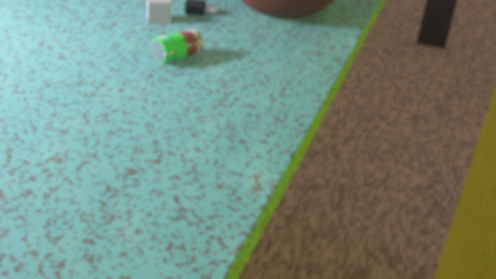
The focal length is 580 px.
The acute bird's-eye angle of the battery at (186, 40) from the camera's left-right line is 41°.
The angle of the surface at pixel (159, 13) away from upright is 0°.
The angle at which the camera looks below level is 31°.
